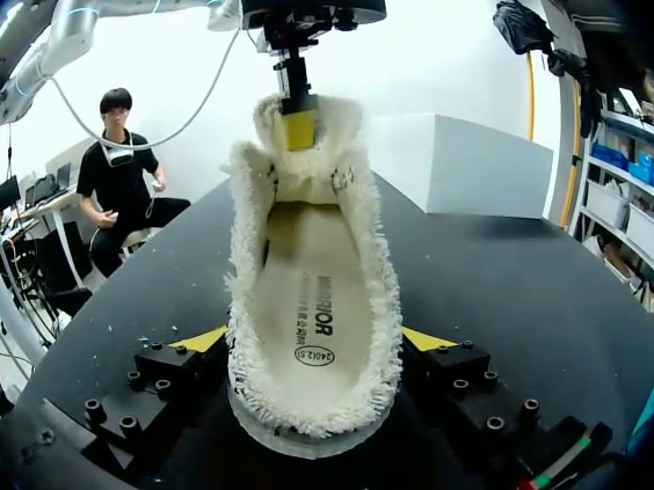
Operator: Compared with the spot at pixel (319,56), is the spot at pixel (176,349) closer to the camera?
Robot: yes
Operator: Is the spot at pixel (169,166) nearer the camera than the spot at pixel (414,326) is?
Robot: no
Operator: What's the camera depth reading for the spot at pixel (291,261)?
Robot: 0.147 meters
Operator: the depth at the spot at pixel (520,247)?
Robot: 0.240 meters
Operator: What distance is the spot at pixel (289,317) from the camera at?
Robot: 0.116 meters
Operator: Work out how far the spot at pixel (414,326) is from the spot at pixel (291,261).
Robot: 0.088 meters
